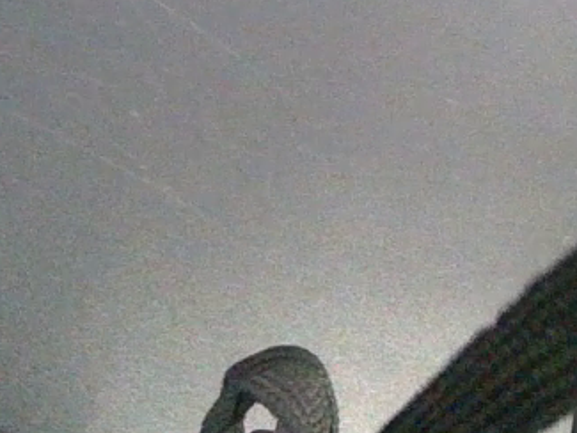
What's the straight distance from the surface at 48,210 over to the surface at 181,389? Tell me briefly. It's about 0.068 m.
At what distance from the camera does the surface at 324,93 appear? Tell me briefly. Somewhere near 0.278 m.
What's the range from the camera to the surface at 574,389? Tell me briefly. The depth is 0.073 m.
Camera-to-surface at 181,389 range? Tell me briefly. 0.210 m, roughly.
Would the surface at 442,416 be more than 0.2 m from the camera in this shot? no
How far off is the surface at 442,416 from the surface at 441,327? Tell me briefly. I get 0.175 m.
